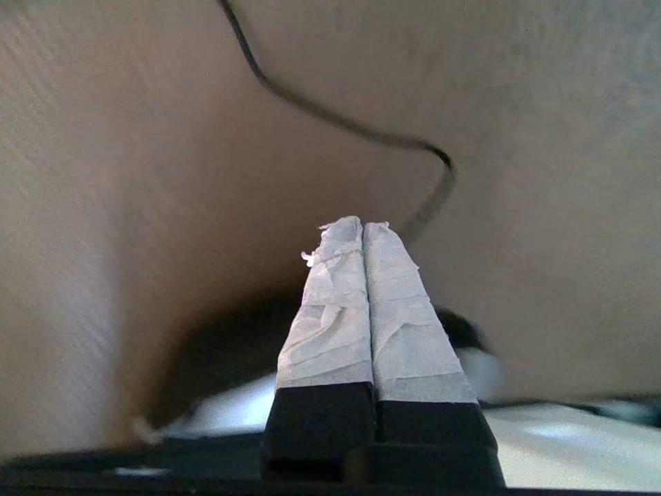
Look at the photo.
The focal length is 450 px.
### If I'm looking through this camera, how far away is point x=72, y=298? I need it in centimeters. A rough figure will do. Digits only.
57

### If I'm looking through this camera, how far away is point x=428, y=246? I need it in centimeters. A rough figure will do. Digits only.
82

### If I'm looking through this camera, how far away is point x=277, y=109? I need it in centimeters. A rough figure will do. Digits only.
57

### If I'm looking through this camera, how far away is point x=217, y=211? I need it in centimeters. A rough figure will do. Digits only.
62

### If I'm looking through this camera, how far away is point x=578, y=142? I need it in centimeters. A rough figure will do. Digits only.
85

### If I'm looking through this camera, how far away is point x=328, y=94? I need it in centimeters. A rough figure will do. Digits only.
59

